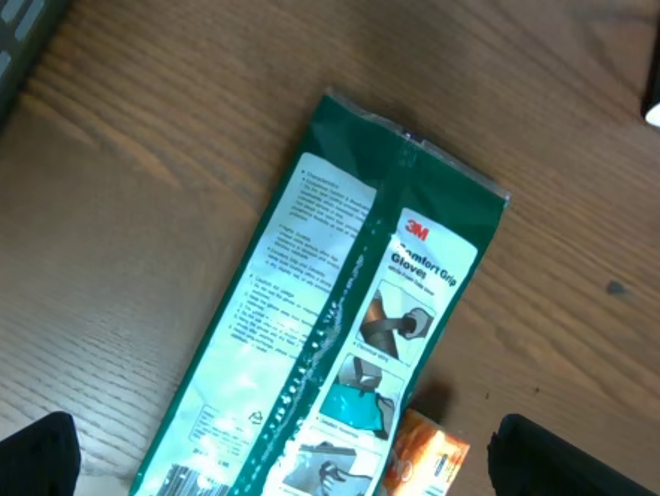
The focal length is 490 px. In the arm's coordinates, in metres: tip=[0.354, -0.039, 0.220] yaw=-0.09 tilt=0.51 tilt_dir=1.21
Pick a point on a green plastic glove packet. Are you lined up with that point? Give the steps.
Green plastic glove packet: at (263, 468)
Where the gripper would land: (231, 337)
Error right in the image ≈ 0.020 m
Error up in the image ≈ -0.076 m
Image right, in the arm's axes = (cos(yaw), sin(yaw)) = (cos(-0.09), sin(-0.09)) = (0.996, -0.090)
Image up, in the arm's axes = (-sin(yaw), cos(yaw)) = (0.090, 0.996)
Move = error right * image right + error up * image up = 0.020 * (0.996, -0.090) + (-0.076) * (0.090, 0.996) = (0.013, -0.077) m
Goal = tip + move = (0.354, -0.039) + (0.013, -0.077) = (0.367, -0.116) m
Distance to move = sqrt(0.013^2 + (-0.077)^2) = 0.078 m
Lined up (within 0.02 m)? 0.078 >= 0.02, so no
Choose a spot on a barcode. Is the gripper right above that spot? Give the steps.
Barcode: at (193, 493)
Where the gripper would land: (231, 337)
Error right in the image ≈ -0.021 m
Error up in the image ≈ -0.090 m
Image right, in the arm's axes = (cos(yaw), sin(yaw)) = (cos(-0.09), sin(-0.09)) = (0.996, -0.090)
Image up, in the arm's axes = (-sin(yaw), cos(yaw)) = (0.090, 0.996)
Move = error right * image right + error up * image up = -0.021 * (0.996, -0.090) + (-0.090) * (0.090, 0.996) = (-0.029, -0.088) m
Goal = tip + move = (0.354, -0.039) + (-0.029, -0.088) = (0.325, -0.127) m
Distance to move = sqrt((-0.029)^2 + (-0.088)^2) = 0.093 m
Lined up (within 0.02 m)? 0.093 >= 0.02, so no
